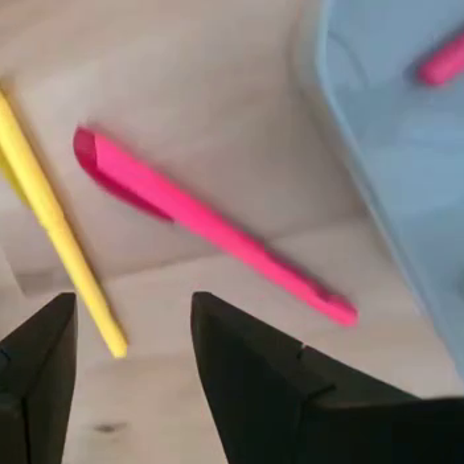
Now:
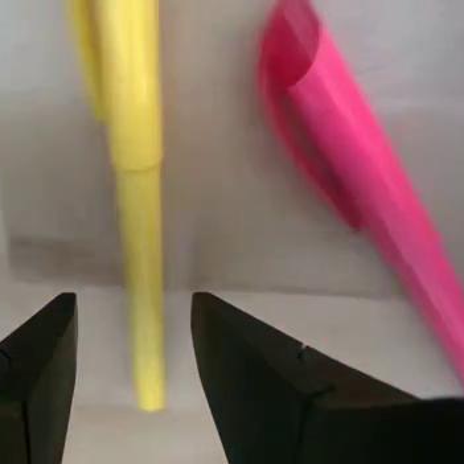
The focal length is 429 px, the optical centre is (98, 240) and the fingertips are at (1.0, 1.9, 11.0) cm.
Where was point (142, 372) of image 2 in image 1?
[104, 333]
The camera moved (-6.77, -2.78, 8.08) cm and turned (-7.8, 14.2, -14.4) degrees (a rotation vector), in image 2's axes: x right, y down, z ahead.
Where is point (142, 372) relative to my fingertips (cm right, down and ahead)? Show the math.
Same point in image 1: (104, 333)
Lens distortion: small
With the camera's turn undone = (104, 333) rotated by (7.8, -14.2, 14.4) degrees = (-19, 261)
Disparity in x = -19 - 142 = -161 px
Pixels from centre = -19 - 98 = -117 px
Depth = (focal length * move right - pixels from centre * move ahead) / disparity = (429 * (-6.77) - (-117) * 8.08) / (-161) = (-2904.33 - (-945.36)) / (-161) = -1958.97 / (-161) = 12.2 cm
Right of the camera = (x - centre x) * depth / focal length = (142 - 98) * 12.2 / 429 = 1.3 cm
Down from the camera = (y - centre y) * depth / focal length = (372 - 240) * 12.2 / 429 = 3.8 cm
Offset = (right, down, depth) - fingertips = (1.3, 3.8, 12.2) - (1.0, 1.9, 11.0) = (0.3, 1.9, 1.2) cm
Between the fingers? no
